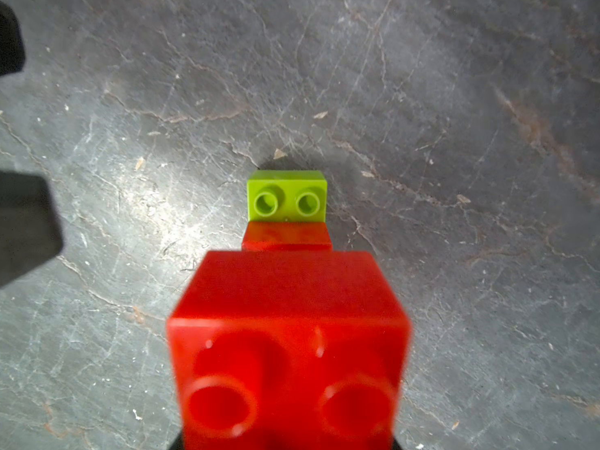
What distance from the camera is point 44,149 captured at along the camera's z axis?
0.121 metres

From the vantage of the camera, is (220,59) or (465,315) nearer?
(220,59)

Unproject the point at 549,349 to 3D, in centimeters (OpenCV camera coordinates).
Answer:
(13.6, 6.4, 16.0)

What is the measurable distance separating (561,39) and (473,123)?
0.043 m

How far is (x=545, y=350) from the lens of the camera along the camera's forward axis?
16.0 centimetres

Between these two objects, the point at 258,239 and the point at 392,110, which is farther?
the point at 392,110

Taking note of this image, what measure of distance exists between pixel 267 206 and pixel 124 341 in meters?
0.116

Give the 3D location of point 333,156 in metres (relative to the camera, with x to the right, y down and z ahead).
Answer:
(0.015, -0.030, 0.128)

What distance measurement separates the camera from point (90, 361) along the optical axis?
15.1 centimetres

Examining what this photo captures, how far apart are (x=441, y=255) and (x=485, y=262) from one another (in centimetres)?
2.3

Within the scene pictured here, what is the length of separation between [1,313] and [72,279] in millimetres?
48

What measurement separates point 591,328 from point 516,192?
88mm

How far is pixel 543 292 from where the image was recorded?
15.0cm

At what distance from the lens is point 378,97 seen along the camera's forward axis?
12.2cm

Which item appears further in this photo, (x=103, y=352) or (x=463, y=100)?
(x=103, y=352)

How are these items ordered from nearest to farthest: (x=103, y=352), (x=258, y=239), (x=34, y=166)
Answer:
(x=258, y=239) < (x=34, y=166) < (x=103, y=352)

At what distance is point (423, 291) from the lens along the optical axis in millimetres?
148

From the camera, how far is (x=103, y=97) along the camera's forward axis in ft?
0.384

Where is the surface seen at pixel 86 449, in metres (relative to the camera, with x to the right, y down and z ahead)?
(-0.137, 0.134, 0.167)

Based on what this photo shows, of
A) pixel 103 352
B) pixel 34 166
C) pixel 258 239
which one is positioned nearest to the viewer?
pixel 258 239

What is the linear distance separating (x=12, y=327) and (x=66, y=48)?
143 millimetres

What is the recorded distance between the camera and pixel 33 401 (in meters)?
0.157

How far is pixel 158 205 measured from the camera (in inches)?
5.12
